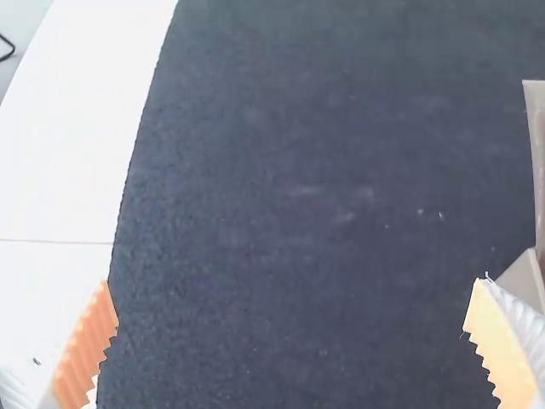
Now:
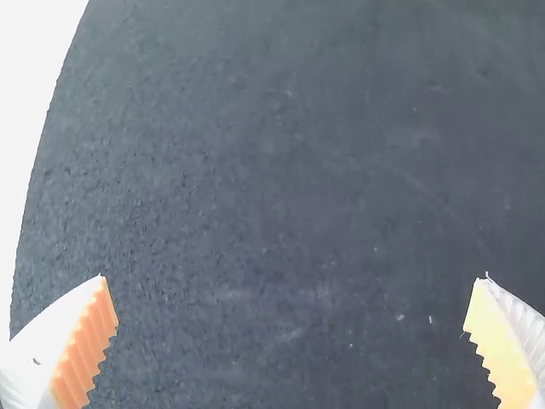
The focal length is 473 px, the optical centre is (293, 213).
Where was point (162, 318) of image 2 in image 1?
[254, 207]
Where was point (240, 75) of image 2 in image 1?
[308, 55]
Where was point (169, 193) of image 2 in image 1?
[260, 127]
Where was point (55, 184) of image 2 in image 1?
[166, 119]
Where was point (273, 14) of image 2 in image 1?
[330, 15]
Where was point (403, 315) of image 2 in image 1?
[422, 210]
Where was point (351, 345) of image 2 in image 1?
[388, 227]
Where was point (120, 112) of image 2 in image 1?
[218, 73]
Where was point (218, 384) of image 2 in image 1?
[294, 251]
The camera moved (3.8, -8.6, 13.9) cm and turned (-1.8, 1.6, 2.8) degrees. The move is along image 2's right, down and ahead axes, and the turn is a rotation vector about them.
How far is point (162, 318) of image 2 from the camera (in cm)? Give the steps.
Match in image 1: (254, 207)
Lens distortion: too large to triangulate
Depth by eye ≈ 29.0 cm
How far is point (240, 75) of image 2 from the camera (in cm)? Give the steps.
Match in image 1: (308, 55)
Lens distortion: too large to triangulate
Depth by eye ≈ 37.2 cm
